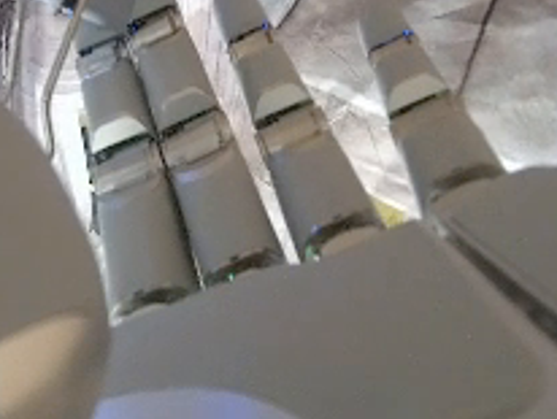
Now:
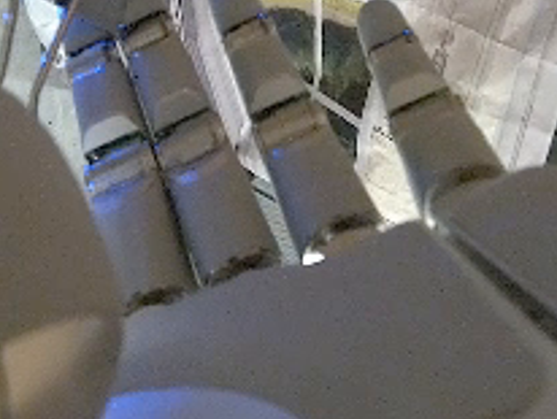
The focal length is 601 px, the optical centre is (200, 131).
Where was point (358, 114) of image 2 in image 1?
hidden
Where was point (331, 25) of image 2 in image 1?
hidden
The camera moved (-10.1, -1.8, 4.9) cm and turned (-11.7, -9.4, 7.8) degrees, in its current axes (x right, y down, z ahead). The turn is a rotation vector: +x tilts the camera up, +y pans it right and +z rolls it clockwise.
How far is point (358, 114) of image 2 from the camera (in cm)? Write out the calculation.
Same point in image 1: hidden, so can't triangulate
Depth by eye ~ 67.6 cm
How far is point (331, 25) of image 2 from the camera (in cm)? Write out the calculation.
Same point in image 1: hidden, so can't triangulate
Depth by eye ~ 68.1 cm
